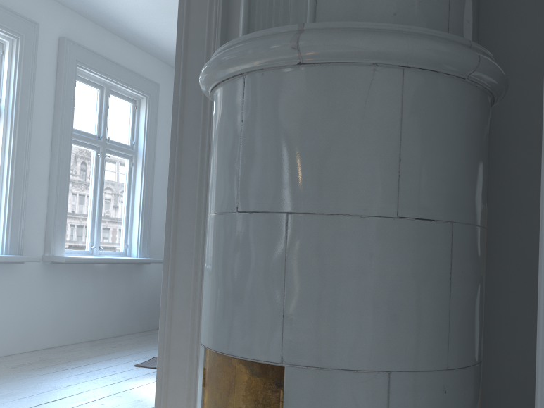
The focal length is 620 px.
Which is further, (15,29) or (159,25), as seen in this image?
(159,25)

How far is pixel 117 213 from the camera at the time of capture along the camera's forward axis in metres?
6.03

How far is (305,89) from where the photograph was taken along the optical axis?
1319mm

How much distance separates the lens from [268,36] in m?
1.35

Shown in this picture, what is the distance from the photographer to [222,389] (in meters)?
1.39

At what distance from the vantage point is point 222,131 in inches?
58.3

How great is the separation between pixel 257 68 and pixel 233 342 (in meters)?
0.60

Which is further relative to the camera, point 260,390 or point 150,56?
point 150,56

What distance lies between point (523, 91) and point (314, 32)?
2.54 ft

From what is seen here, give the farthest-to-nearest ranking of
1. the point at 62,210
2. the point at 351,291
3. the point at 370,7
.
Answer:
the point at 62,210 → the point at 370,7 → the point at 351,291

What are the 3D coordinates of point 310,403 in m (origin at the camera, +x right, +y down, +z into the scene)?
(0.08, 0.40, 1.25)

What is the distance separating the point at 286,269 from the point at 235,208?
20 cm

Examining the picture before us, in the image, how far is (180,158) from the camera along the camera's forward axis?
209 centimetres

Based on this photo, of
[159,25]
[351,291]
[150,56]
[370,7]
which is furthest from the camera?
[150,56]

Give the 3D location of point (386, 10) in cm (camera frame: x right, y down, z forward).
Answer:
(25, -42, 136)

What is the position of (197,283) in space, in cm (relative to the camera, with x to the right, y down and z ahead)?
(-24, 26, 202)

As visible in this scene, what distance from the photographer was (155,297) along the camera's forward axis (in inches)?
257

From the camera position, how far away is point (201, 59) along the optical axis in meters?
2.09

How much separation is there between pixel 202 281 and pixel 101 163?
3985mm

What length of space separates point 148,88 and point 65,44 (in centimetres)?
123

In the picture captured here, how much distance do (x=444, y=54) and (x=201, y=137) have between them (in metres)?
0.97

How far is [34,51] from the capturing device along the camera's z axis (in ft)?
15.7

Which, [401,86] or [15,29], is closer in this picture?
[401,86]
